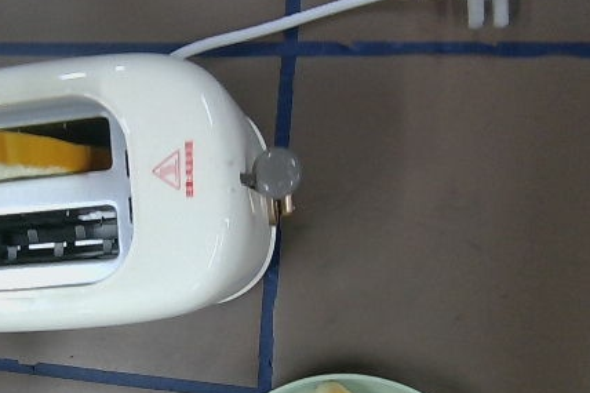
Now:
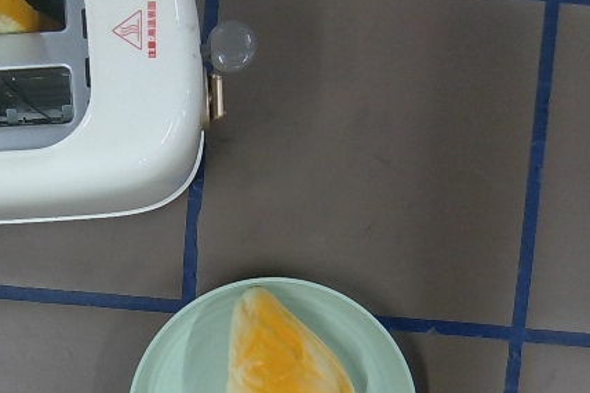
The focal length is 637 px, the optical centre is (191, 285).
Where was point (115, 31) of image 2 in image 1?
[155, 171]
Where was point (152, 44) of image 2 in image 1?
[189, 184]
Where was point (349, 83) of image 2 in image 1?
[434, 164]
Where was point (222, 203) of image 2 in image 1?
[298, 291]
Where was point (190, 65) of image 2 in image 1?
[228, 201]
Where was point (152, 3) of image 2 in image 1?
[189, 144]
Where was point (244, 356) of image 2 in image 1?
out of view
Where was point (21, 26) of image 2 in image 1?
[70, 169]
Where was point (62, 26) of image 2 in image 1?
[109, 164]
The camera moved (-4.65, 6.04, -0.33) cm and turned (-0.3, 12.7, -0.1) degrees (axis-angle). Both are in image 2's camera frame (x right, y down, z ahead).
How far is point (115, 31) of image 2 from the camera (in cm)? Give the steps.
Same point in image 1: (155, 171)
Lens distortion: small
With the camera's turn undone = (155, 171) rotated by (0.3, -12.7, 0.1) degrees = (9, 163)
Disparity in y = 163 − 31 = 132 px
Pixels from centre = 163 − 285 = -122 px
Depth = (focal length × move down − pixels from centre × move ahead) ÷ disparity = (637 × 6.04 − (-122) × (-0.33)) ÷ 132 = (3847.48 − 40.26) ÷ 132 = 3807.22 ÷ 132 = 28.8 cm
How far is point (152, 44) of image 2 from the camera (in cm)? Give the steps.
Same point in image 1: (189, 184)
Lens distortion: small
With the camera's turn undone = (189, 184) rotated by (0.3, -12.7, 0.1) degrees = (45, 178)
Disparity in y = 178 − 44 = 134 px
Pixels from centre = 178 − 285 = -107 px
Depth = (focal length × move down − pixels from centre × move ahead) ÷ disparity = (637 × 6.04 − (-107) × (-0.33)) ÷ 134 = (3847.48 − 35.31) ÷ 134 = 3812.17 ÷ 134 = 28.4 cm
